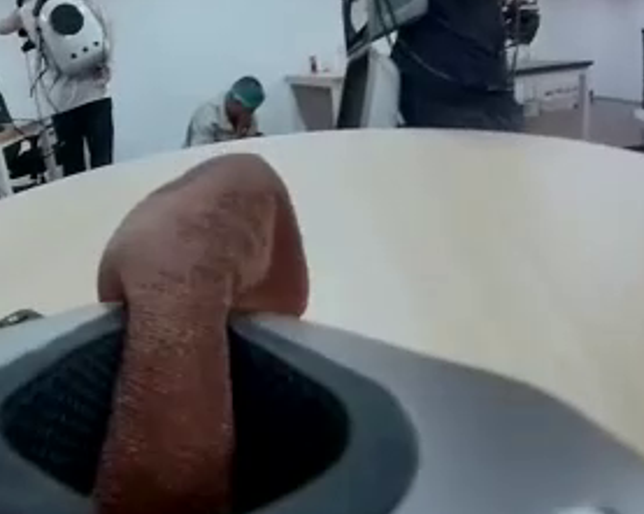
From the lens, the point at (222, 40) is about 262.8 centimeters away.
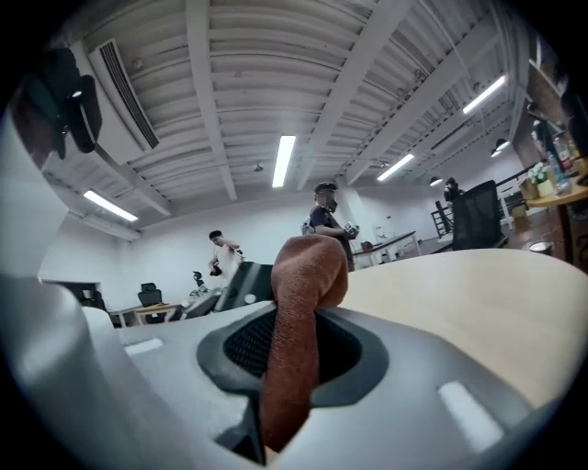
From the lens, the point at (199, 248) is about 298.8 centimeters away.
